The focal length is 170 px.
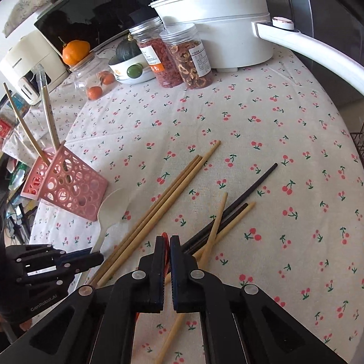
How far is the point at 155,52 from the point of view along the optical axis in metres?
0.236

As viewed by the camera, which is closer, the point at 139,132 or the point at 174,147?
the point at 174,147

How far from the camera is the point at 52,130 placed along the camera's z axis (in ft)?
0.466

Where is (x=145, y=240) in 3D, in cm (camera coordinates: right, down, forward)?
(-4.1, 6.5, 18.4)

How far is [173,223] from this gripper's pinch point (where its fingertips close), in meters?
0.059

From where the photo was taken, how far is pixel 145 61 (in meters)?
0.284

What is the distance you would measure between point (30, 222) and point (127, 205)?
1072mm

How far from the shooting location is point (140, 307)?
5.7 centimetres

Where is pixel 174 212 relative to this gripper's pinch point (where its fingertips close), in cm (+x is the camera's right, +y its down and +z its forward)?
(0.1, -1.4, 6.5)

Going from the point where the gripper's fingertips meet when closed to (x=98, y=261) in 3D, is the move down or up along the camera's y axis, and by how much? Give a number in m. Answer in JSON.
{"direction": "down", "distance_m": 0.045}

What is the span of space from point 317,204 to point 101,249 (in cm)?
26.4

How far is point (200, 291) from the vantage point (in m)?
0.066

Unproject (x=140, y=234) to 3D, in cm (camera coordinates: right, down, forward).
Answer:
(-4.6, 5.9, 18.3)

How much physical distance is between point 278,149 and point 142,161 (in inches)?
7.24

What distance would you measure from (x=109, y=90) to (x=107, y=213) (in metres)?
0.377

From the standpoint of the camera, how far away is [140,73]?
27.9cm

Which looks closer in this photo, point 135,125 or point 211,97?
point 211,97

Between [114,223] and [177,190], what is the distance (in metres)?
0.087

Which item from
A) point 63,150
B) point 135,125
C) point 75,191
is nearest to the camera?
point 63,150

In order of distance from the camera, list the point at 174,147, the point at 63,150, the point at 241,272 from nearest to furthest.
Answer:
the point at 241,272 → the point at 63,150 → the point at 174,147

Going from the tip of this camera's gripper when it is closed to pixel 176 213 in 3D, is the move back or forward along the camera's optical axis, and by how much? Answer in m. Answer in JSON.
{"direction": "forward", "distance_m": 0.064}

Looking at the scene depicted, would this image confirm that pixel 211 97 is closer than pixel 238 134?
No

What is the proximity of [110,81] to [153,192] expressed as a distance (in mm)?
409

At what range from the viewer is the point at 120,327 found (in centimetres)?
3.9

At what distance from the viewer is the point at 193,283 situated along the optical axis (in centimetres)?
6.9

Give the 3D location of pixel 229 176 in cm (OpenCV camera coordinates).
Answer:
(5.3, -0.7, 19.0)

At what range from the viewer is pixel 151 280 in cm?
7.0
